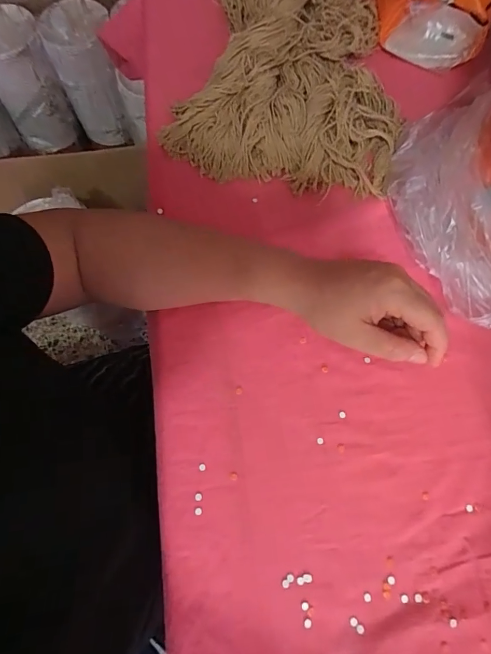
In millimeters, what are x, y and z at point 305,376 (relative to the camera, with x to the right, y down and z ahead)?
(53, 44, 351)

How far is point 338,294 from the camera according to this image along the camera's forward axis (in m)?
0.288

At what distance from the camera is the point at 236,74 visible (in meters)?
0.390

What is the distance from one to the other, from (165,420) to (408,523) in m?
0.209

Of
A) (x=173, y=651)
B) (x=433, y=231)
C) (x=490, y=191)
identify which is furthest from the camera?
(x=433, y=231)

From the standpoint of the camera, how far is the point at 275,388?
0.346 meters

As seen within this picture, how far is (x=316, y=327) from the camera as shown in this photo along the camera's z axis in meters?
0.303

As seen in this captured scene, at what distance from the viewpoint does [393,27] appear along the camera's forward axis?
463 mm

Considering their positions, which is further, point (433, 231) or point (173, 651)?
point (433, 231)

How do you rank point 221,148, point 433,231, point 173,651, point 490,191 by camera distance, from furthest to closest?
point 221,148 → point 433,231 → point 490,191 → point 173,651

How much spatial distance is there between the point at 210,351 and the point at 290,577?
184mm

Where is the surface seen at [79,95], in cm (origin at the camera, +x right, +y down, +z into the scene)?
(-42.7, -59.6, 96.4)

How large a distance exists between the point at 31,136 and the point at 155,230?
40.23 inches

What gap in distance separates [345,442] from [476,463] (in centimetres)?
10.9

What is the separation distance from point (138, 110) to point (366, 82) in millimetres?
629

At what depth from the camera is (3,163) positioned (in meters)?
0.749

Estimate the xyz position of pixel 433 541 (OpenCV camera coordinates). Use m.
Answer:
(0.144, 0.165, 0.314)

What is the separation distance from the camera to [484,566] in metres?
0.310

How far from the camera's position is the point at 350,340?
29.8cm

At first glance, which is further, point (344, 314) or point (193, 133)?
point (193, 133)

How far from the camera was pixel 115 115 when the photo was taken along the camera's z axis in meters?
1.005

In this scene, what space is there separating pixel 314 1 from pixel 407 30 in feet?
0.388

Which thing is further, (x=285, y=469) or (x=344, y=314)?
(x=285, y=469)
